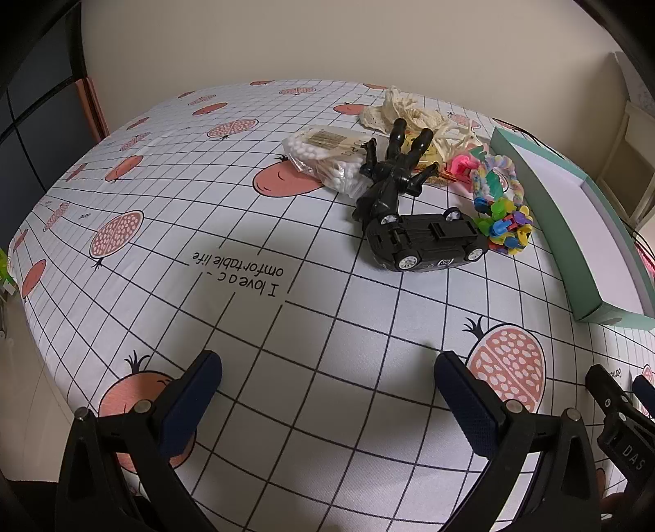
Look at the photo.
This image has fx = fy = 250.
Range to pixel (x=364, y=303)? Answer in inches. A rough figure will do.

Close to 6 in.

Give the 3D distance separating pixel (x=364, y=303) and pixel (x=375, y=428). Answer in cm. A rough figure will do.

approx 7 cm

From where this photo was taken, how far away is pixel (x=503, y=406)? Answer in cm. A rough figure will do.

It's about 6 cm away.

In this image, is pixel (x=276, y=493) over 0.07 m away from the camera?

Yes

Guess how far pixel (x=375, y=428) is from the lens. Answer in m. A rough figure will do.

About 0.11 m.

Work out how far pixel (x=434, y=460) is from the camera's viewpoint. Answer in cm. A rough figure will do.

Roughly 9 cm from the viewpoint.

